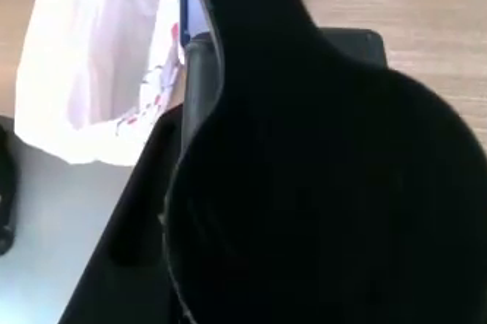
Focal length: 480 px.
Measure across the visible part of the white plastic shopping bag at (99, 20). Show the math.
True size ≈ 17.5 cm
Opposite edges: (33, 14), (177, 28)
Apparent size = √((177 − 33)² + (28 − 14)²) = 145 px
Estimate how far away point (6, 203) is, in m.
2.12
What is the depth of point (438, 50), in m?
0.41
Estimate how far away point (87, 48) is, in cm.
66.8
